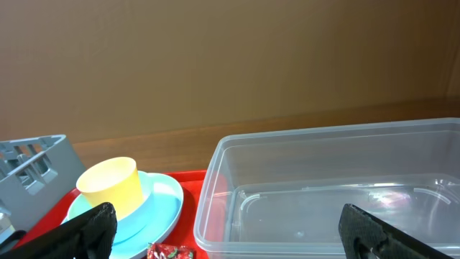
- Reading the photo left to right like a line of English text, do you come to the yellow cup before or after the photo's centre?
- before
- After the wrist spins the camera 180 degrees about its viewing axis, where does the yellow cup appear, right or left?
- right
